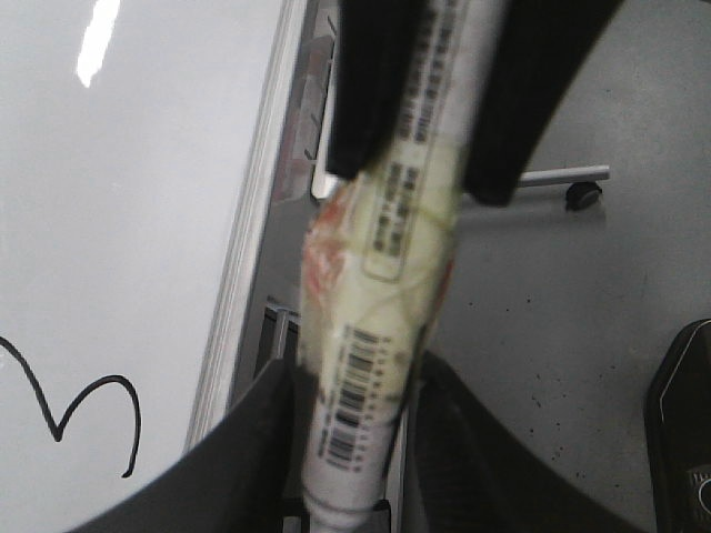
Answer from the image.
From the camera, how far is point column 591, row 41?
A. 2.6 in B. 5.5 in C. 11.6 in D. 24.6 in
A
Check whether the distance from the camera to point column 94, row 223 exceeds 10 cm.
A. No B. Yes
B
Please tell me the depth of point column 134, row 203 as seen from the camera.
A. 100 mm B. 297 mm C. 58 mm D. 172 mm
B
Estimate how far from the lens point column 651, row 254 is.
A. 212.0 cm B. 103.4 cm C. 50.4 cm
B
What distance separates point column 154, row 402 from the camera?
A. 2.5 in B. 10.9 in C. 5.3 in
B
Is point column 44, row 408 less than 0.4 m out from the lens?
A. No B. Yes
B
